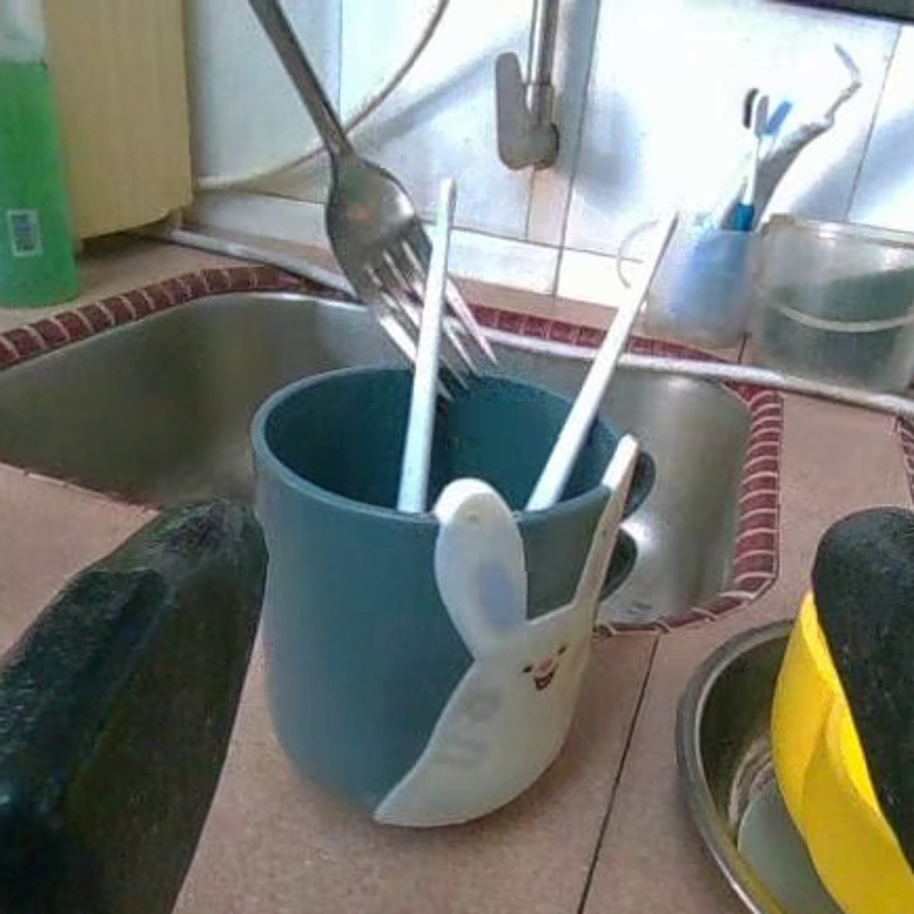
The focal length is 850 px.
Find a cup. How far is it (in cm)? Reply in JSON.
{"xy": [381, 713], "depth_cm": 17.7}
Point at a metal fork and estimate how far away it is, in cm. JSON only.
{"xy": [381, 246], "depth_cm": 25.8}
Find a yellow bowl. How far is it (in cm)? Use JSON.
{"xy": [824, 782], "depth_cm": 16.0}
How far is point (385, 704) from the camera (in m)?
0.176
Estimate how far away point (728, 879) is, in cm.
18.0
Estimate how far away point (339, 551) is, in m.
0.162
